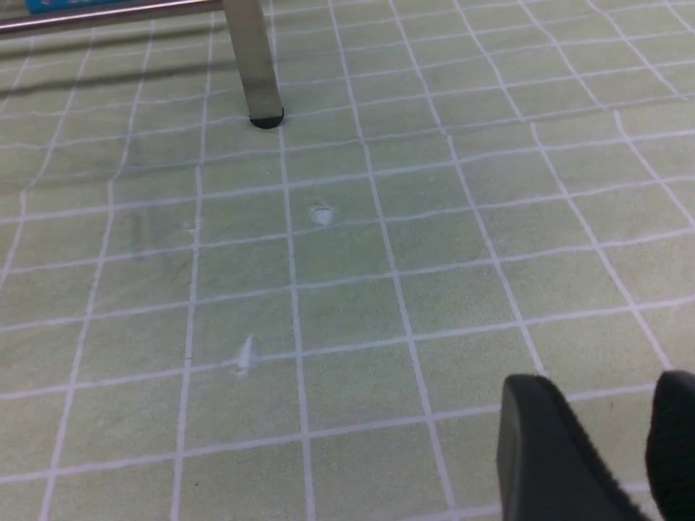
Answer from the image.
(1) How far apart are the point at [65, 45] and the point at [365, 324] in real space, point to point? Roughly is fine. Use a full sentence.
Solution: The straight-line distance between the point at [65, 45] and the point at [365, 324] is 18 in.
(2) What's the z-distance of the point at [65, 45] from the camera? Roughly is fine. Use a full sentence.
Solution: In this image, the depth of the point at [65, 45] is roughly 24 in.
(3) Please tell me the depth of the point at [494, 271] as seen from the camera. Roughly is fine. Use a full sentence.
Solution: The point at [494, 271] lies at roughly 14 in from the camera.
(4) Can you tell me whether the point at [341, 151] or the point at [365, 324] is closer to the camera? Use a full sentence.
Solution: Of the point at [365, 324] and the point at [341, 151], the one nearer the lens is the point at [365, 324].
